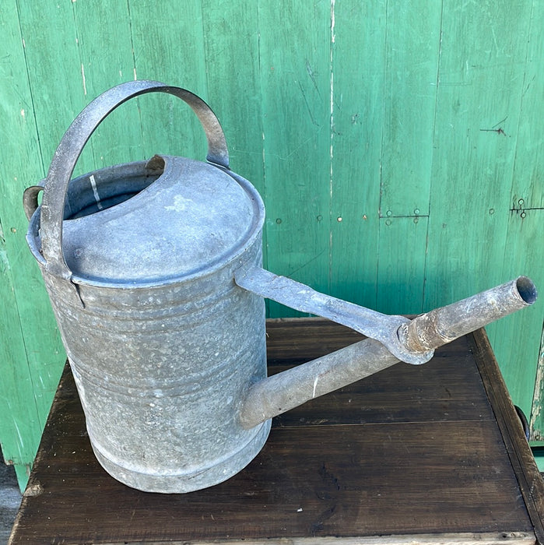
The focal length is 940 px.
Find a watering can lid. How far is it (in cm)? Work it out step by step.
Pixel: (162, 224)
Edge pixels: (62, 247), (261, 201)
Apparent span = sqrt((261 - 62)^2 + (247 - 201)^2) = 204 px
True span: about 19.4 cm
Distance = focal length * true span / apparent span = 940 * 19.4 / 204 = 89.4 cm
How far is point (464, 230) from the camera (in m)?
1.259
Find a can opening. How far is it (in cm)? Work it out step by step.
Pixel: (110, 187)
Edge pixels: (64, 206), (163, 164)
Apparent span = sqrt((163 - 64)^2 + (206 - 164)^2) = 108 px
True span: about 11.7 cm
Distance = focal length * true span / apparent span = 940 * 11.7 / 108 = 101.8 cm
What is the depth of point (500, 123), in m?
1.185
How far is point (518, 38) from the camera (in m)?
1.138
